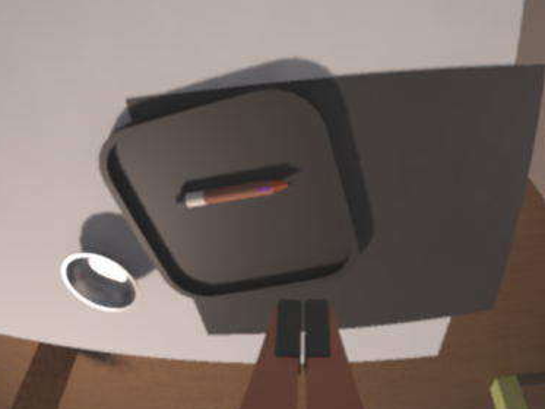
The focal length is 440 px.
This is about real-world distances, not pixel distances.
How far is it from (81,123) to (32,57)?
6.5 cm

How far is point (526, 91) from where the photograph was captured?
0.280 m

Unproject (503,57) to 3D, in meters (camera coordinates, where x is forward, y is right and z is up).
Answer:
(0.267, 0.163, 0.100)

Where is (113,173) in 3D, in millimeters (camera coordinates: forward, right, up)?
(340, -129, 23)

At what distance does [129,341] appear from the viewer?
0.493 m

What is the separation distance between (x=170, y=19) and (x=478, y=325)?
1.925 metres

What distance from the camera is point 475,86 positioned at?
0.924ft

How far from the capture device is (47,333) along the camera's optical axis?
0.508 metres

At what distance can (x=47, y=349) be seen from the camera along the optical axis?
178.7 cm

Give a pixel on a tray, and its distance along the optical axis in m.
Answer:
[237,231], 0.369 m

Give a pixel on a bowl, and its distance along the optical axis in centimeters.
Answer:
[101, 281], 42.3 centimeters

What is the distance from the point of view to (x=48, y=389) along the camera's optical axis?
5.755 ft

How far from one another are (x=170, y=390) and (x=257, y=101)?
90.23 inches

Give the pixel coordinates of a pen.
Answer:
[230,193]

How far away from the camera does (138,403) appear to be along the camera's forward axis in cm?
238.6

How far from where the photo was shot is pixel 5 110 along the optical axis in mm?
315

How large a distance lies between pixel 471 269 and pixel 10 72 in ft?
1.449
